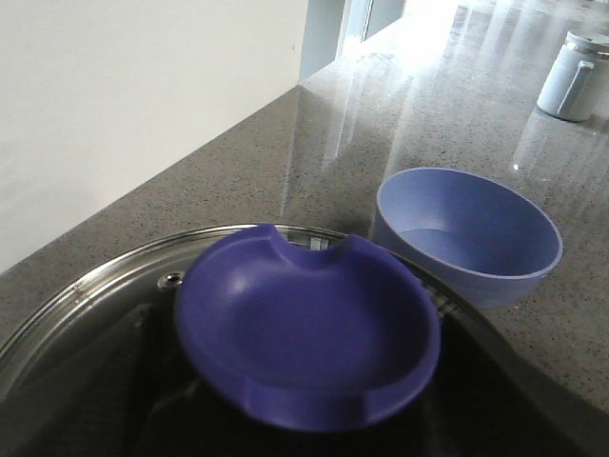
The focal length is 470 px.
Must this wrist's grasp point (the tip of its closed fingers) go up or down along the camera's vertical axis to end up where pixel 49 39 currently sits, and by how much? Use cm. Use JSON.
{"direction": "up", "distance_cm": 14.9}

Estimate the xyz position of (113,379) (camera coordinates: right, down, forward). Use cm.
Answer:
(-3.4, 3.0, 8.5)

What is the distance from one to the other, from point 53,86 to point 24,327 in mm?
244

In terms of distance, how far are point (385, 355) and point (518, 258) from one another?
0.35 meters

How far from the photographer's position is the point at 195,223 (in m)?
0.43

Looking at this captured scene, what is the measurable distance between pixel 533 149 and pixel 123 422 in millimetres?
703

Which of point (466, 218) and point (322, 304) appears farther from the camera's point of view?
point (466, 218)

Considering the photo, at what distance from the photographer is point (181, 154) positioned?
0.53m

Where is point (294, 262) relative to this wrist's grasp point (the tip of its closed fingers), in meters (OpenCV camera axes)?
(-0.002, -0.019, 0.005)

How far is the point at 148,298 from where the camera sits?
0.559 ft

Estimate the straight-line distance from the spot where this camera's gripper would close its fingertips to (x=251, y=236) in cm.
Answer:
2.9

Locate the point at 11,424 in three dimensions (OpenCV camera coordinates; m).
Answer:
(-0.041, 0.030, 0.066)

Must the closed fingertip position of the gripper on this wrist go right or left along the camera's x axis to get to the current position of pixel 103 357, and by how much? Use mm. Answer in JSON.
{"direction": "left", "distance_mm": 36}

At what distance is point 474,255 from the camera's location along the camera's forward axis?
442mm

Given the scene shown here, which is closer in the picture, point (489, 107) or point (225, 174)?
point (225, 174)

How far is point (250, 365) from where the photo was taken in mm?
97

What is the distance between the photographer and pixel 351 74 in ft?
2.73

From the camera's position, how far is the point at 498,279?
0.34m

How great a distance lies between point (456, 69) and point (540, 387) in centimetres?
95.2

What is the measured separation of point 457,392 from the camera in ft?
0.34

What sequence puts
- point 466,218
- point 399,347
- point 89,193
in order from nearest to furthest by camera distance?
point 399,347 → point 89,193 → point 466,218

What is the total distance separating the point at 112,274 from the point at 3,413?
107 mm

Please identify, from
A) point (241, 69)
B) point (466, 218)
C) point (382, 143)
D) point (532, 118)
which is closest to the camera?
point (466, 218)

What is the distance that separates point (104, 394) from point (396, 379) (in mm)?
55

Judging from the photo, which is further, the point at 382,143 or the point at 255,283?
the point at 382,143

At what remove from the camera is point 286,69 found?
70.3cm

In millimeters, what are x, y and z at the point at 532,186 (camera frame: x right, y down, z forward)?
(284, -29, 592)
